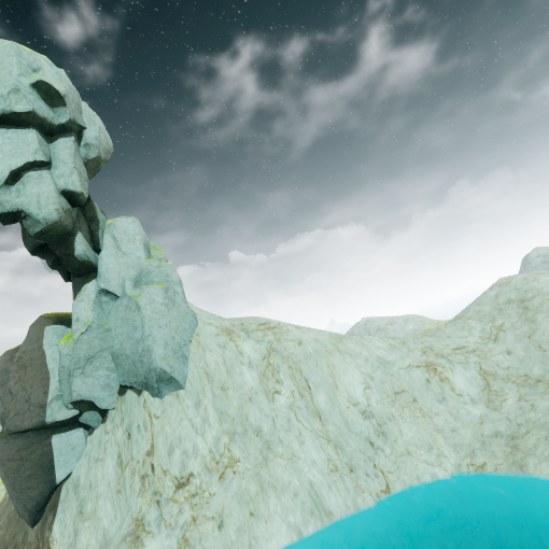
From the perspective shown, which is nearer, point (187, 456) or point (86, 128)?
point (187, 456)

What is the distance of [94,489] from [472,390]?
21.1m

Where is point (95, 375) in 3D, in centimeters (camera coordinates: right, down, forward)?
(-1012, 575, 1907)

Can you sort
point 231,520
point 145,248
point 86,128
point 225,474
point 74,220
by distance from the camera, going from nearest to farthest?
point 231,520 → point 225,474 → point 74,220 → point 86,128 → point 145,248

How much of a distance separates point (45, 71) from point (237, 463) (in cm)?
2241

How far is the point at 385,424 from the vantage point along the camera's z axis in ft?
58.5

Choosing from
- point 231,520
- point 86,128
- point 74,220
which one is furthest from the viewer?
point 86,128

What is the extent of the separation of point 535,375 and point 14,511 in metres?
29.7

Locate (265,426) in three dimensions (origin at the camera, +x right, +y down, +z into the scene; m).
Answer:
(-0.49, 8.03, 17.52)

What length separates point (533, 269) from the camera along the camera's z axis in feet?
141

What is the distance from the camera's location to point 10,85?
1742 cm

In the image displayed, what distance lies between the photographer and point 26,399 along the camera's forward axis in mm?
19132

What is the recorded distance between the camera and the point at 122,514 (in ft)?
54.4

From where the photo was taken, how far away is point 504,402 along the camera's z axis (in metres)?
16.8

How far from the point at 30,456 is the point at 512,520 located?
78.6 ft

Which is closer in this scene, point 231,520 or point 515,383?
point 231,520

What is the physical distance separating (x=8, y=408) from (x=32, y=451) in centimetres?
345

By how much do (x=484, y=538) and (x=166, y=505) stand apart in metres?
14.1

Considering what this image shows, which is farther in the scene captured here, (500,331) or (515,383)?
(500,331)

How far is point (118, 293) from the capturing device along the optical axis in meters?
20.6

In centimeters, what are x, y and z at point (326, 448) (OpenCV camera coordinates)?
(261, 878, 1673)

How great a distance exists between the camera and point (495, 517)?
44.1 ft

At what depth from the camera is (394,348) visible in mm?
21501
